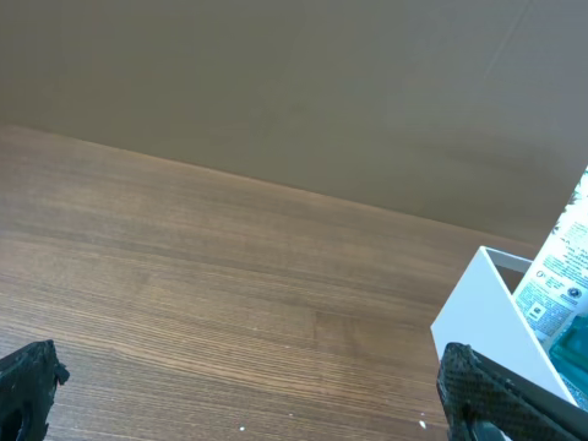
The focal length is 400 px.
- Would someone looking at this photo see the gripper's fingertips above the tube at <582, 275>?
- No.
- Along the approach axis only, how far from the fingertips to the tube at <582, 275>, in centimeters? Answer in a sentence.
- Counting only the direction the gripper points, the tube at <582, 275> is ahead of the jaw tips by 17.8 centimeters.
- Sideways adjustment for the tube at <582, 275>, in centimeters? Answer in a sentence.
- The left/right gap between the gripper fingers and the tube at <582, 275> measures 25.2 centimeters right.
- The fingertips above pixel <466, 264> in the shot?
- No.
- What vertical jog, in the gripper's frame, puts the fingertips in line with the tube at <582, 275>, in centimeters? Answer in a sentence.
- The up/down offset of the tube at <582, 275> from the tool axis, in the gripper's own frame, is 9.4 centimeters down.
